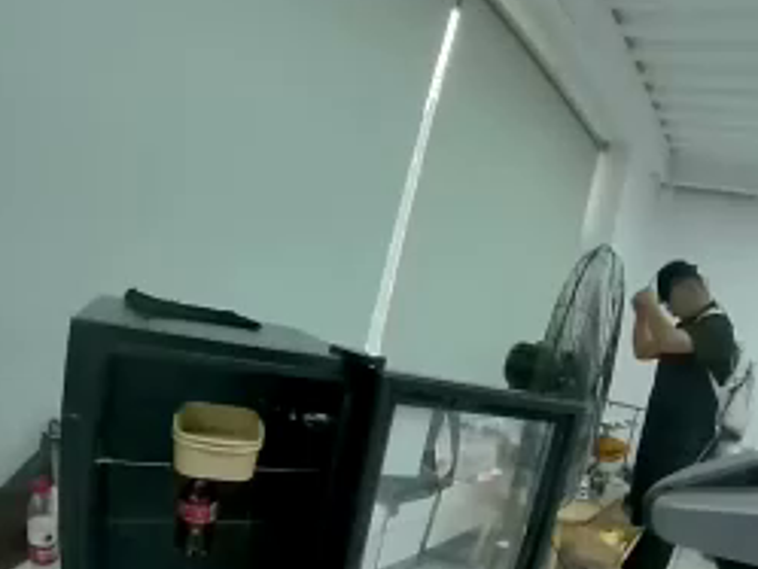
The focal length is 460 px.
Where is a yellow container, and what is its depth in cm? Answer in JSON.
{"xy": [229, 451], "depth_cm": 54.0}
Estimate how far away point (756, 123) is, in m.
2.79
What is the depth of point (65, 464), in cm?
44.1
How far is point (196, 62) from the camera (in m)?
1.04
